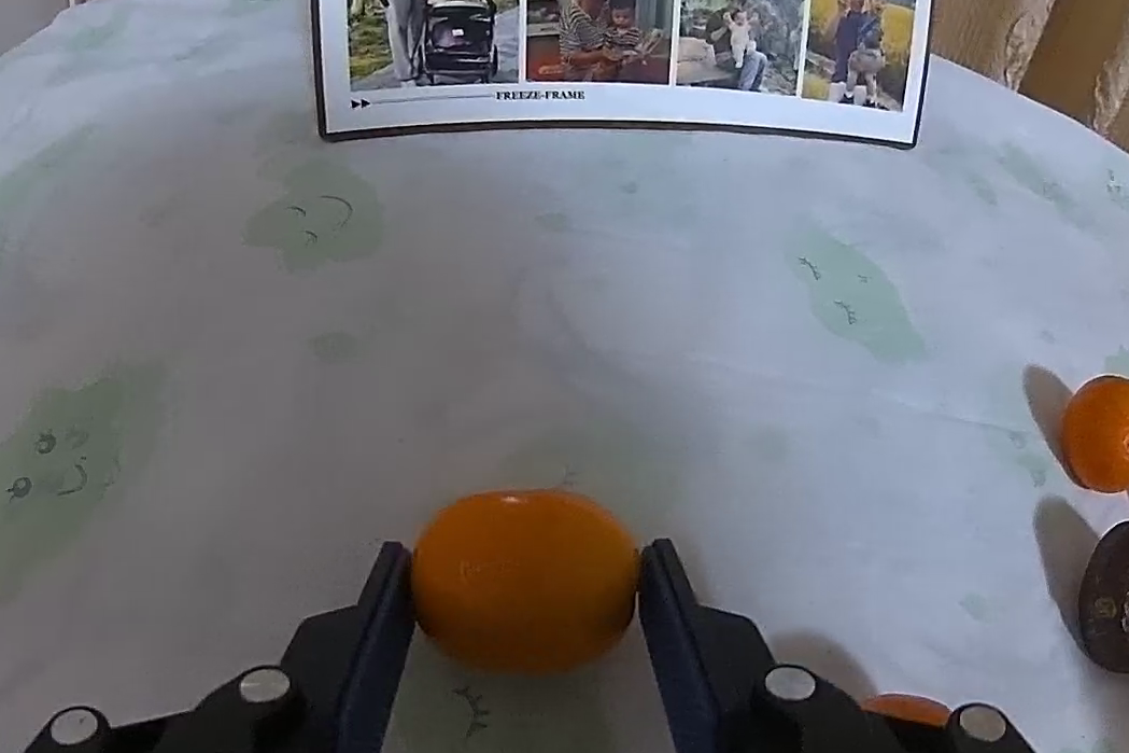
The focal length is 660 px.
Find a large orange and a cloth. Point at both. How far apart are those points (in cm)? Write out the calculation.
Large orange: pixel (524, 580), depth ≈ 10.3 cm
Cloth: pixel (793, 356), depth ≈ 18.6 cm
Difference across the image ≈ 8.9 cm
Depth difference = 18.6 - 10.3 = 8.3 cm
Straight-line distance = √(difference across the image² + depth difference²) = √(8.9² + 8.3²) = 12.2 cm
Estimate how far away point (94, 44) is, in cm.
32.6
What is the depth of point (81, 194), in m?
0.216
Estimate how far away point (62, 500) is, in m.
0.136
